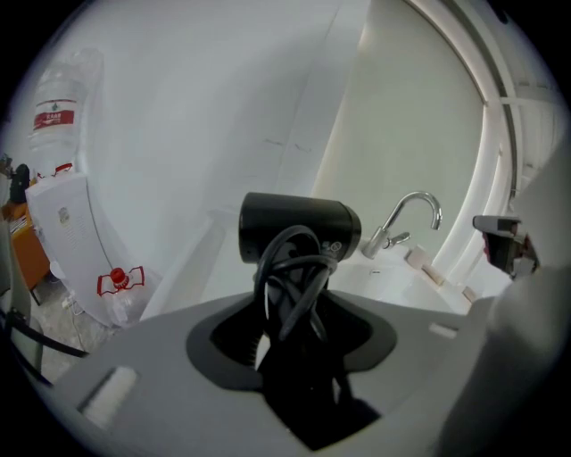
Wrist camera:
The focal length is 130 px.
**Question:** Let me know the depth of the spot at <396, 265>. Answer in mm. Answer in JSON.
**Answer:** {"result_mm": 421}

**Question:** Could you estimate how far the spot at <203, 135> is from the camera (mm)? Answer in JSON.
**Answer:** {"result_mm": 258}

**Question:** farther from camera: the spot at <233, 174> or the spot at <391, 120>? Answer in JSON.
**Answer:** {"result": "spot at <391, 120>"}

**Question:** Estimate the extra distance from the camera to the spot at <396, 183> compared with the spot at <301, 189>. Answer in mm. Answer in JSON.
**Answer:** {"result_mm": 159}

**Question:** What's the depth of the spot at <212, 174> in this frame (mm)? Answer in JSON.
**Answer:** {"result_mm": 304}

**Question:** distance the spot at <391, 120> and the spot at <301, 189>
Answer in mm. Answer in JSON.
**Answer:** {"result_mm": 516}

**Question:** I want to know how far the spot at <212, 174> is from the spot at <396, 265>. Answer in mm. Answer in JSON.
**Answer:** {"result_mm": 679}

